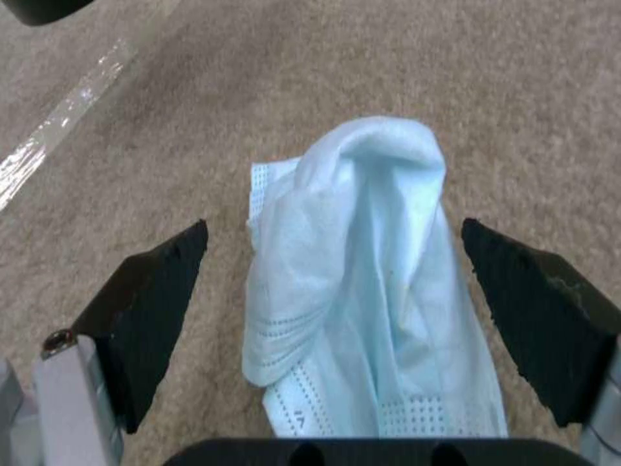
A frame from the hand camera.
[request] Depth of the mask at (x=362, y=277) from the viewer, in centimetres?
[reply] 11.3 centimetres.
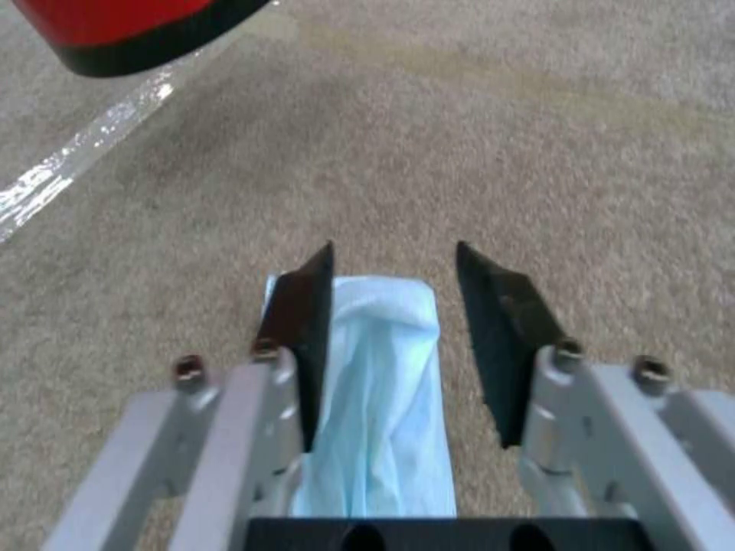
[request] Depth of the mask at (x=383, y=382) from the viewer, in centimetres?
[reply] 14.3 centimetres.
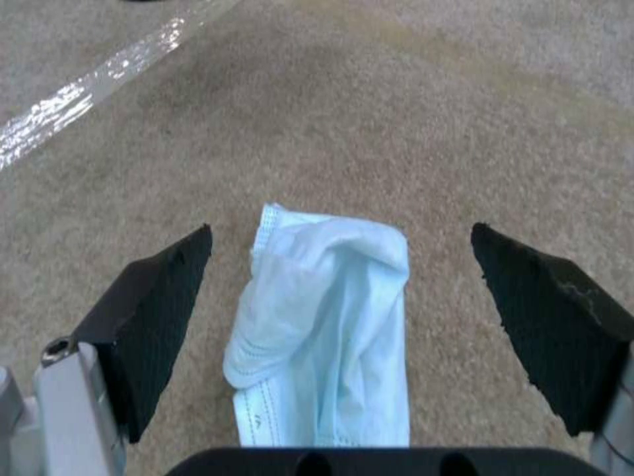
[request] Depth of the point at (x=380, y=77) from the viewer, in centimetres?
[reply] 29.5 centimetres.
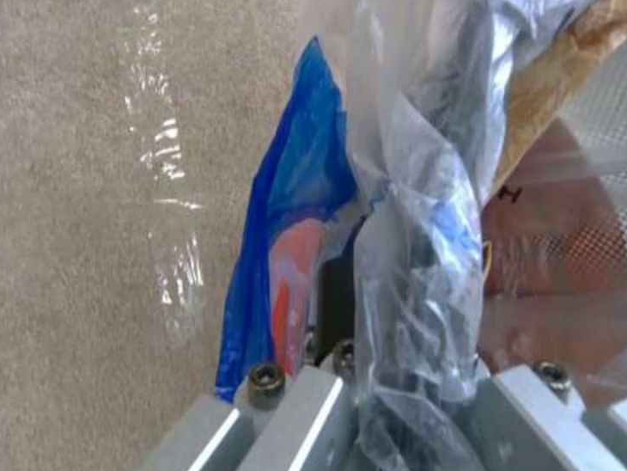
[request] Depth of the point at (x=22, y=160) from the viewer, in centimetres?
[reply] 37.4 centimetres.
